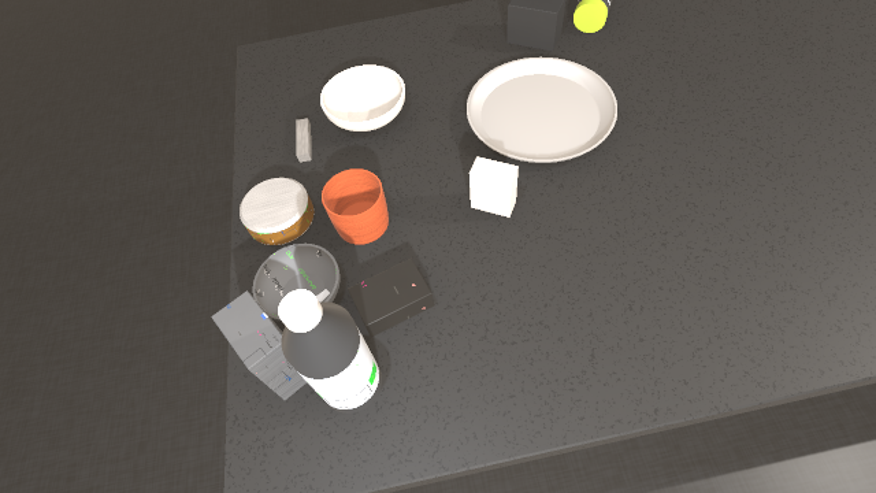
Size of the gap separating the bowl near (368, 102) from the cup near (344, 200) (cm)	9.7
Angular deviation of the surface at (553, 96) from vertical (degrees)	90
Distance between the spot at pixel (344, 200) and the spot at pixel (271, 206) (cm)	8.7
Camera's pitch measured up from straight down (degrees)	33
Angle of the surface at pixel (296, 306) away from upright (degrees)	90
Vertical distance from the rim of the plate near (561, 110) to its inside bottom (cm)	1.4
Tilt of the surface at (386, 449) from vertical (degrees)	90
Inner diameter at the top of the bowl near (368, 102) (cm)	11.1
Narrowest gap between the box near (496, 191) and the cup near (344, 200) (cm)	10.1
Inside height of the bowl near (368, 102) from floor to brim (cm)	3.5
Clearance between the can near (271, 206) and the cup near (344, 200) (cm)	2.9
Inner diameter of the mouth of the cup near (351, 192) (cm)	6.7
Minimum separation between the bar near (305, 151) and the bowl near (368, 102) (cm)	3.0
